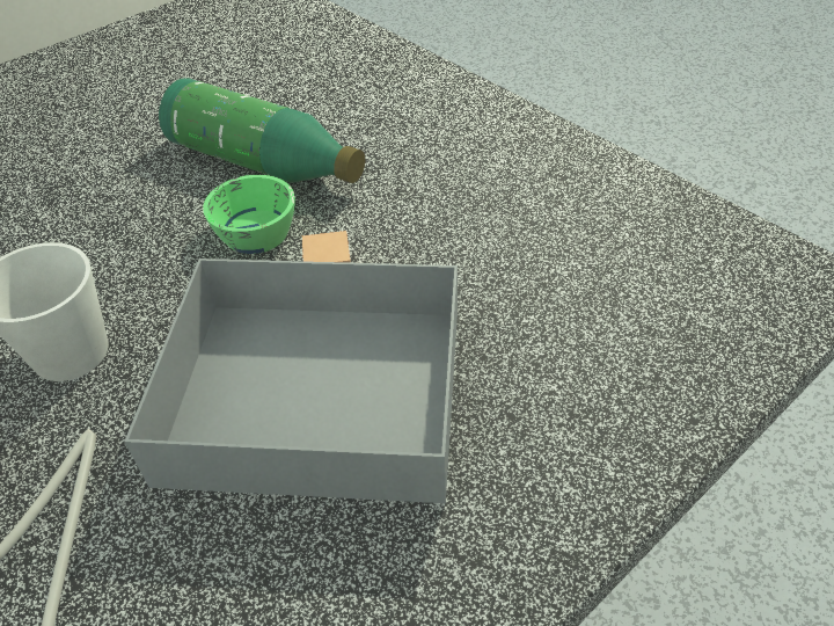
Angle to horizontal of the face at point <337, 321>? 0 degrees.
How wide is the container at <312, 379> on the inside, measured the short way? 15.8 cm.
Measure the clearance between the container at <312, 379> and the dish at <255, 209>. 5.3 cm.
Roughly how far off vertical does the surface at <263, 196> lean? 19 degrees.
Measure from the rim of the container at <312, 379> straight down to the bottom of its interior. 5.0 cm.
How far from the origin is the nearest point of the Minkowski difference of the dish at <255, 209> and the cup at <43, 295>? 10.8 cm.
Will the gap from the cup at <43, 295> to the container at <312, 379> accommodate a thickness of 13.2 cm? Nope.
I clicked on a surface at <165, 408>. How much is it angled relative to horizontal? 90 degrees.
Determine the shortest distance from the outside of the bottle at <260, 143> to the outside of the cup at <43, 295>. 19.4 cm.
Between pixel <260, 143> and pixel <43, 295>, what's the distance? 22.2 cm.
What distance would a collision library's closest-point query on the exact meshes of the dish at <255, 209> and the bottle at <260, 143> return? 1.6 cm.
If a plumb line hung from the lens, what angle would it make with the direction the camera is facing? 44 degrees.
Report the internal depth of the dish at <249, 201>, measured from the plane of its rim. 2.9 cm.
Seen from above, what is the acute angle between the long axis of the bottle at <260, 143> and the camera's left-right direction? 30 degrees.
